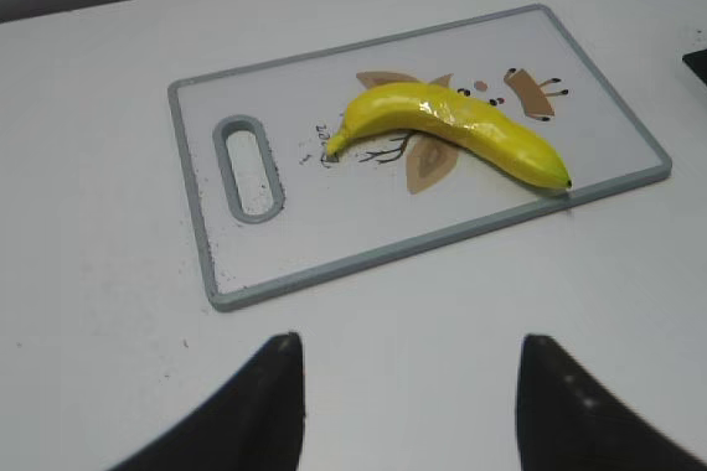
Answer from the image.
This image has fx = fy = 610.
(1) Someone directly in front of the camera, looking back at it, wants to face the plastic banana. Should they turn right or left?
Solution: left
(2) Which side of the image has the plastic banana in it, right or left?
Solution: right
